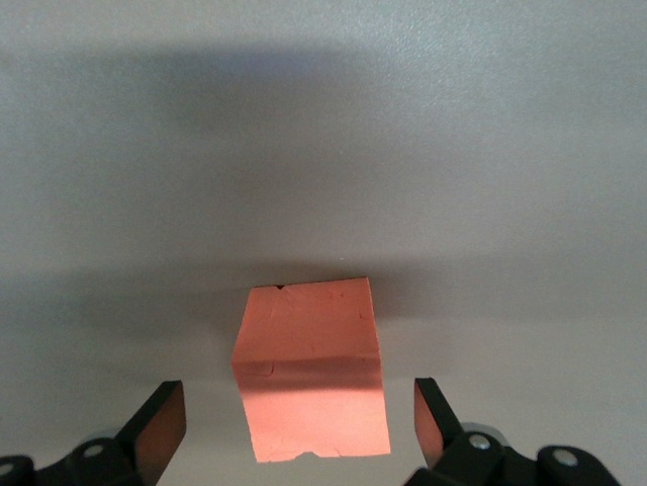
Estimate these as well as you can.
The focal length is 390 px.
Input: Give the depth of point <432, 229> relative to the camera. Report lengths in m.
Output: 0.191 meters
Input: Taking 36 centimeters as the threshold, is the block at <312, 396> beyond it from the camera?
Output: no
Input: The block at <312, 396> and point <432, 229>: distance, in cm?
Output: 9.5 centimeters
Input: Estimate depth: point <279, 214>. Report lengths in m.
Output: 0.188 meters
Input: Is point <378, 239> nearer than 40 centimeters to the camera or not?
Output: yes
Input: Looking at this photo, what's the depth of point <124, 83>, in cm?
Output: 16.4 centimeters
